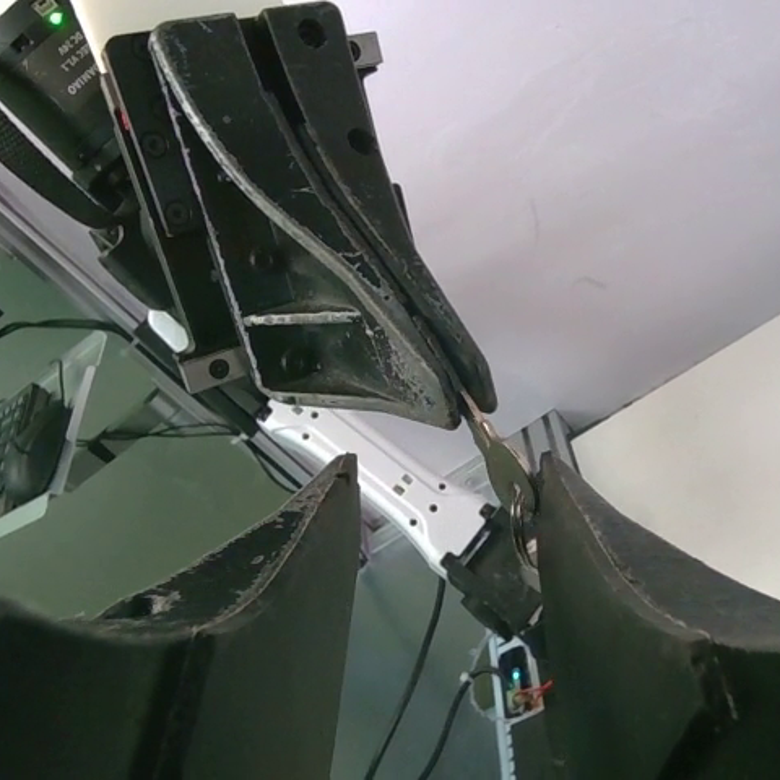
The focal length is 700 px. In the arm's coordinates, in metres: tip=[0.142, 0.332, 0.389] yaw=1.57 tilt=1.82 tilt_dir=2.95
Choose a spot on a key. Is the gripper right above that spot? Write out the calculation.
Key: at (506, 475)
Spot straight below the gripper: below the picture
Gap right in the picture ~ 0.010 m
Gap up in the picture ~ -0.004 m
Picture right, in the arm's axes = (cos(yaw), sin(yaw)) = (cos(1.57), sin(1.57)) = (0.001, 1.000)
Picture up, in the arm's axes = (-sin(yaw), cos(yaw)) = (-1.000, 0.001)
Move = gap right * picture right + gap up * picture up = 0.010 * (0.001, 1.000) + (-0.004) * (-1.000, 0.001) = (0.004, 0.010) m
Goal = tip + move = (0.142, 0.332) + (0.004, 0.010) = (0.146, 0.342) m
Distance to move = sqrt(0.004**2 + 0.010**2) = 0.011 m
Lined up (within 0.02 m)? 0.011 < 0.02, so yes
